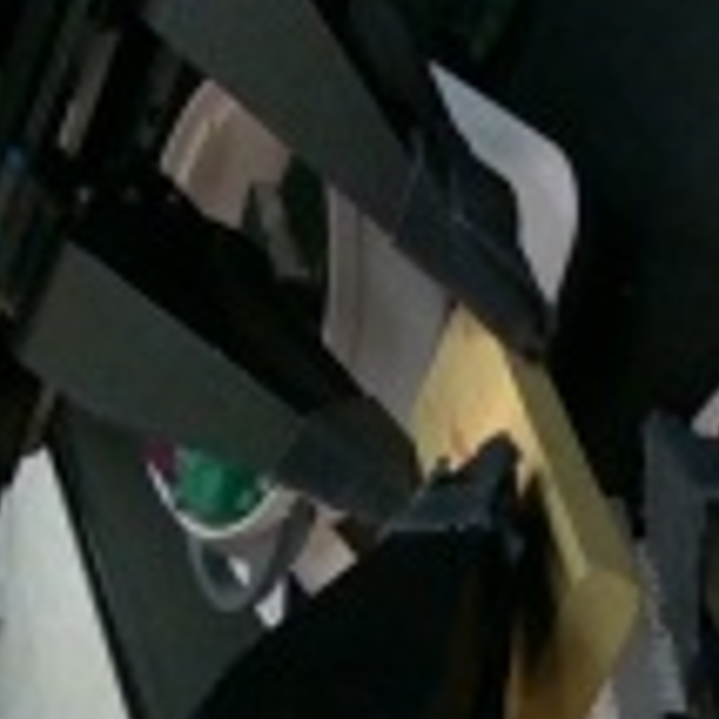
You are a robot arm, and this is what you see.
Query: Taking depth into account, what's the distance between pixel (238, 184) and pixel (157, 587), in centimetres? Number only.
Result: 21.7
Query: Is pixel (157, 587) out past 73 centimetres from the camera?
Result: no
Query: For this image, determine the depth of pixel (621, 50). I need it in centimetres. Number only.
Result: 34.3
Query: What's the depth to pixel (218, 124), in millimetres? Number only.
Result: 389
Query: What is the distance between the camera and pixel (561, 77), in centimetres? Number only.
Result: 36.3
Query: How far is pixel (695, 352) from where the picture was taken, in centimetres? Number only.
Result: 31.0
